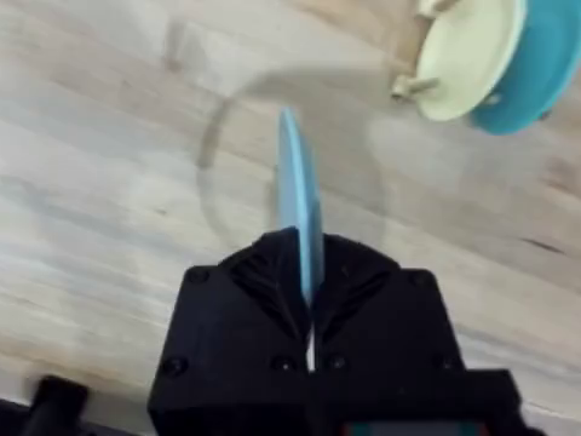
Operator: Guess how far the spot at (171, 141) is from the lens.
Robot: 40.0 cm, roughly.
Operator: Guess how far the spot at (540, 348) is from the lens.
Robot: 48.8 cm, roughly.
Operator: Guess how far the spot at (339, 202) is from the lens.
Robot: 42.7 cm, roughly.
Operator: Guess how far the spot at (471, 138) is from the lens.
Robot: 41.9 cm, roughly.
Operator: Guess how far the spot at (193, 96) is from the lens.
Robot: 39.1 cm, roughly.
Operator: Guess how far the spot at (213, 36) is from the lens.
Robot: 38.0 cm, roughly.
